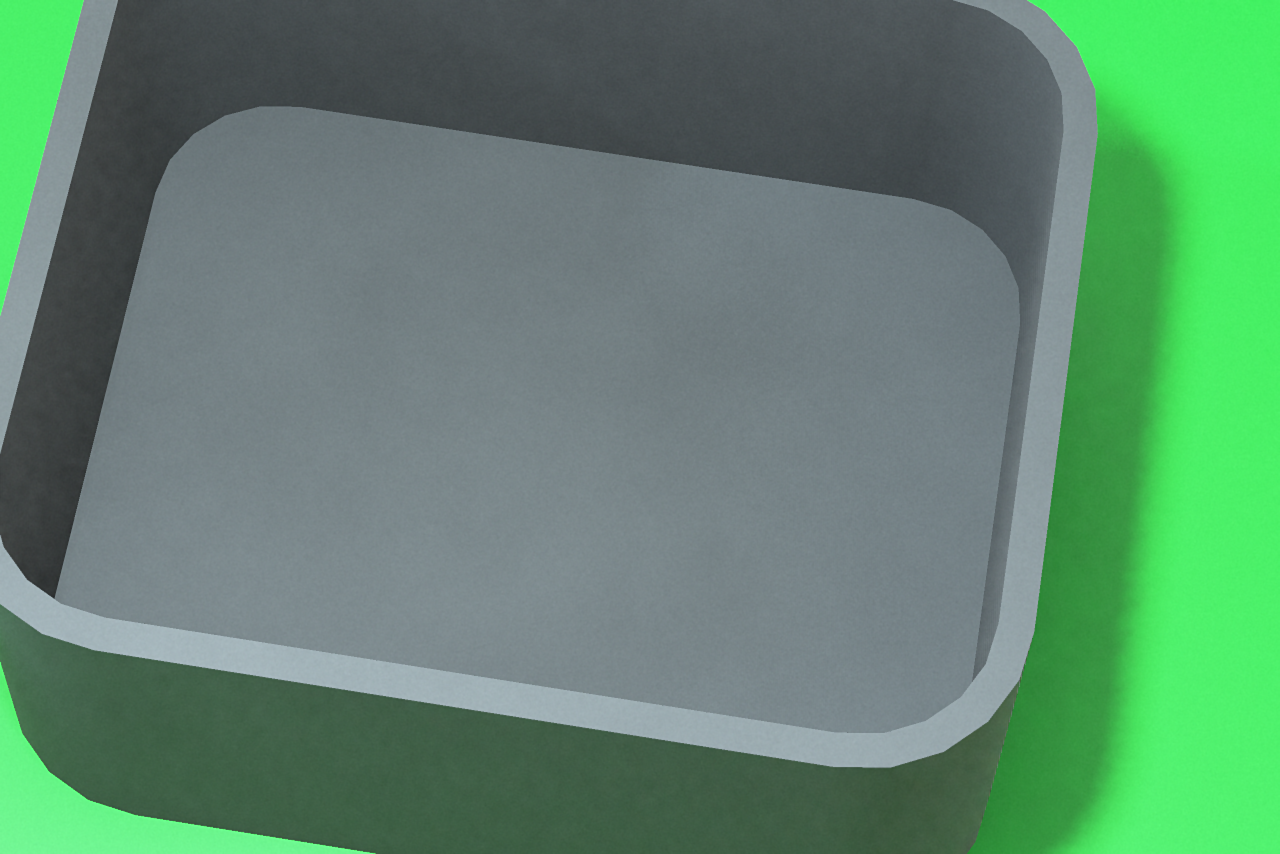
What's the camera depth reading for the spot at pixel (133,754)? [cm]
70
Calculate the distance from the bin located at (541,417) to the spot at pixel (133,754). [cm]
11
Estimate the camera's range to the bin located at (541,417). [cm]
76
Estimate how far from the lens the spot at pixel (620,398) is. [cm]
76
Find the distance between the spot at pixel (438,695) and the spot at pixel (184,367). [cm]
13
